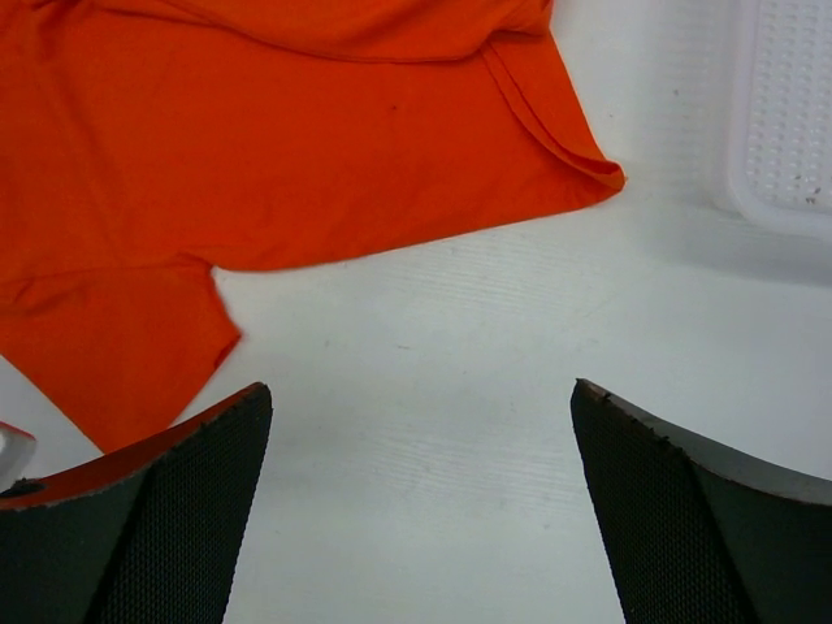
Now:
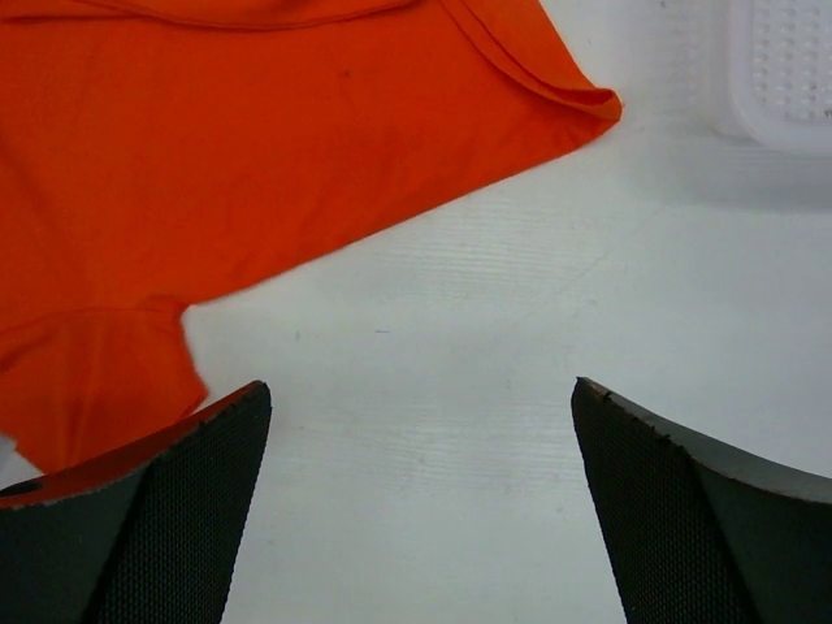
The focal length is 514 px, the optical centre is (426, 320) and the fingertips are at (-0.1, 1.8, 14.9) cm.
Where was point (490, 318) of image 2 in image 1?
[501, 346]
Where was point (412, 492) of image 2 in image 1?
[416, 497]
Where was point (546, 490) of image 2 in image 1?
[537, 507]
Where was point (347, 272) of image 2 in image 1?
[372, 284]
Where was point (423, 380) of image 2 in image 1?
[435, 395]
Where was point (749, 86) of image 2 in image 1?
[743, 170]
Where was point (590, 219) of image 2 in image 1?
[595, 269]
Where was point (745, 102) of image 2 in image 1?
[739, 183]
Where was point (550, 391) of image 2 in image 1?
[548, 418]
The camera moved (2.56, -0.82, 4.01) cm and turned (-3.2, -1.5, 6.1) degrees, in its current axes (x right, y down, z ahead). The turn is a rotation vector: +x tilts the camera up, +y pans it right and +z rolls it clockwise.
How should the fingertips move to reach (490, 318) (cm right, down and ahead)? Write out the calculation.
In image 1: (501, 346)
Lens distortion: small
Corrected for the turn = (501, 346) rotated by (3.2, 1.5, -6.1) degrees = (516, 309)
Parallax in x = 516 − 490 = 26 px
Pixels from centre = 516 − 426 = 90 px
Depth = (focal length × move right − pixels from centre × move ahead) / parallax = (514 × 2.56 − 90 × 4.01) / 26 = (1315.84 − 360.9) / 26 = 954.94 / 26 = 36.7 cm
Right of the camera = (x − centre x) × depth / focal length = (490 − 426) × 36.7 / 514 = 4.6 cm
Down from the camera = (y − centre y) × depth / focal length = (318 − 320) × 36.7 / 514 = -0.1 cm
From the fingertips = (right, down, depth) − fingertips = (4.6, -0.1, 36.7) − (-0.1, 1.8, 14.9) = (4.7, -1.9, 21.8) cm
Between the fingers? no
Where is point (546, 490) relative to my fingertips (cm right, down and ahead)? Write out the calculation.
In image 1: (537, 507)
Lens distortion: small
Corrected for the turn = (537, 507) rotated by (3.2, 1.5, -6.1) degrees = (567, 463)
Parallax in y = 463 − 490 = -27 px
Pixels from centre = 463 − 320 = 143 px
Depth = (focal length × move down − pixels from centre × move ahead) / parallax = (514 × (-0.82) − 143 × 4.01) / (-27) = (-421.48 − 573.43) / (-27) = -994.91 / (-27) = 36.8 cm
Right of the camera ≈ 8.7 cm
Down from the camera ≈ 12.3 cm
From the fingertips = (right, down, depth) − fingertips = (8.7, 12.3, 36.8) − (-0.1, 1.8, 14.9) = (8.8, 10.5, 21.9) cm
Between the fingers? no
